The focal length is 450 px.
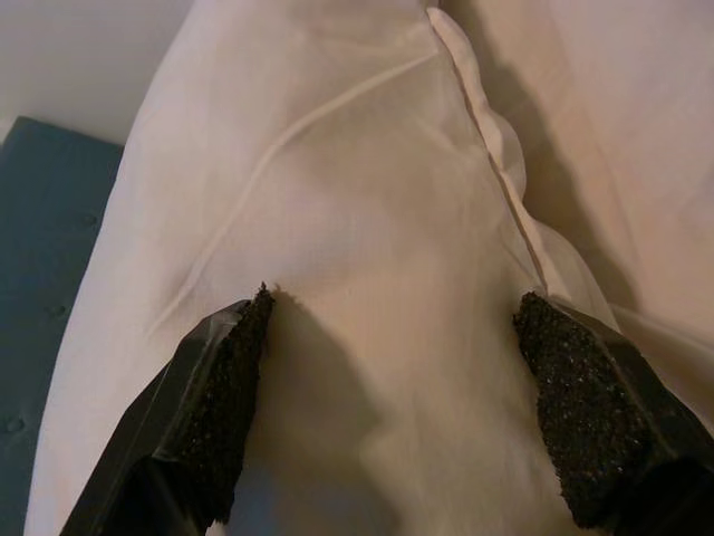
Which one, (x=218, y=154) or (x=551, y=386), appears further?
(x=218, y=154)

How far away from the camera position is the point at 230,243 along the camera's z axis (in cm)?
12.3

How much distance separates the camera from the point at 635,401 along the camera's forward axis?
71 mm

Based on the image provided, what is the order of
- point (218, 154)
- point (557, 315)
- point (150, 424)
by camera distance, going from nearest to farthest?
1. point (150, 424)
2. point (557, 315)
3. point (218, 154)

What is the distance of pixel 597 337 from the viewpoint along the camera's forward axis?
82 millimetres

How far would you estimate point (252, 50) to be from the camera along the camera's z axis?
0.15 meters

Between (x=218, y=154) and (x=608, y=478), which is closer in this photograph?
(x=608, y=478)

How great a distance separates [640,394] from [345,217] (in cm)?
7.4

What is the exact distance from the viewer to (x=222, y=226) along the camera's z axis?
126 mm

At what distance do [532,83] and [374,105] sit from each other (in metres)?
0.10

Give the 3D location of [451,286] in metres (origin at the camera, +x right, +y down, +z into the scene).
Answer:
(0.023, 0.005, 0.109)

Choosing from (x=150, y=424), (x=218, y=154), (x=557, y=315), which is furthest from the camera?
(x=218, y=154)

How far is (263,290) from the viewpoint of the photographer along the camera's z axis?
4.48 inches

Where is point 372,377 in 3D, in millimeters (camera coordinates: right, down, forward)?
(3, 25, 101)

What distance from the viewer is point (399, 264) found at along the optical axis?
0.367ft

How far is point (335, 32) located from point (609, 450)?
14.7 cm

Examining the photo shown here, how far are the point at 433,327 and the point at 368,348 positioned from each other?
0.02m

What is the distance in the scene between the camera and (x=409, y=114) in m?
0.14

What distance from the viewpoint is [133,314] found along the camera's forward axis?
12.6 centimetres

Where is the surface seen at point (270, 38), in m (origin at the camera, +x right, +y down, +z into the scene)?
(-0.030, -0.078, 0.153)

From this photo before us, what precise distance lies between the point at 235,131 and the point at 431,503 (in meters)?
0.11

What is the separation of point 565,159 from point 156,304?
0.16 m
